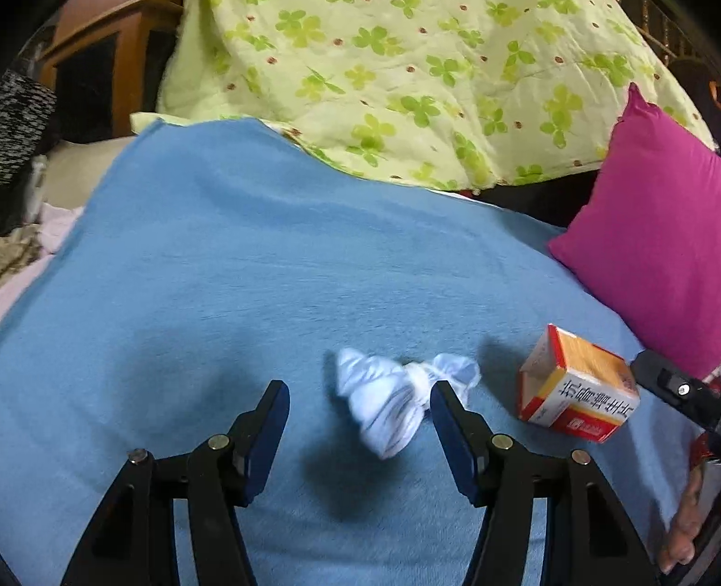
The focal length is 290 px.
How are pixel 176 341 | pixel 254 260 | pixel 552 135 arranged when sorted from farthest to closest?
pixel 552 135 → pixel 254 260 → pixel 176 341

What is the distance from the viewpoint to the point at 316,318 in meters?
0.195

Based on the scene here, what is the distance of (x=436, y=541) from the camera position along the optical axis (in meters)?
0.094

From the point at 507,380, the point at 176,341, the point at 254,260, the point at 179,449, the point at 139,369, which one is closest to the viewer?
the point at 179,449

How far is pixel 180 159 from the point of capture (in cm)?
28.8

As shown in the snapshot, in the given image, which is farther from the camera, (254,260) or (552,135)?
(552,135)

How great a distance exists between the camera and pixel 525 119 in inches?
20.30

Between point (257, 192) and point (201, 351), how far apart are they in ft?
0.697

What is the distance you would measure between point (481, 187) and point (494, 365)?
1.943 feet

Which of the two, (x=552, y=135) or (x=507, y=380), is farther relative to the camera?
(x=552, y=135)

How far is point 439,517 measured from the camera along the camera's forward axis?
0.104m

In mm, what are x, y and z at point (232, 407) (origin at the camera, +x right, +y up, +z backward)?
(-69, -60, -134)

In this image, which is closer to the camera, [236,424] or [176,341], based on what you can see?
[236,424]

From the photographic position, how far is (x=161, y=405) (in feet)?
0.399

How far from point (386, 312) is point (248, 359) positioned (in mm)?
104

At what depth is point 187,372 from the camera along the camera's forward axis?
0.142 metres

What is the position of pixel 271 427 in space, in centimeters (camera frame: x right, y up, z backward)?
(-3.2, -4.8, -9.2)

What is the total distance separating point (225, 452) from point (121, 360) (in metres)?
0.130

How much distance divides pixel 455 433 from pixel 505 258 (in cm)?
29.4

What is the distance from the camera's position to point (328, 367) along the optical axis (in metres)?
0.167

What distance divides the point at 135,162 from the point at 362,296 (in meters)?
0.365

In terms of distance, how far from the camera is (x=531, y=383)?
15.5 centimetres

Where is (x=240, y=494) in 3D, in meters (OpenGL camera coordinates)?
(-0.034, -0.055, -0.060)
